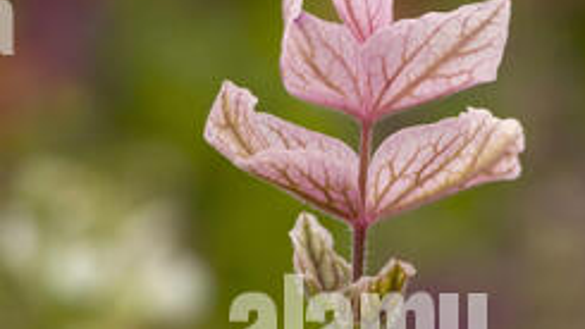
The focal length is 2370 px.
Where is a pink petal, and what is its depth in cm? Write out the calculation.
Location: (285, 153)
Edges: (211, 110), (359, 199)
Apparent size = sqrt((359 - 211)^2 + (199 - 110)^2) = 173 px
Actual size: about 2.3 cm
Depth = focal length * actual size / apparent size = 2370 * 2.3 / 173 = 31.5 cm
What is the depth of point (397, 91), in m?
0.325
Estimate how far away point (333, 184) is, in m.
0.321
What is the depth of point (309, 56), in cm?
32.0
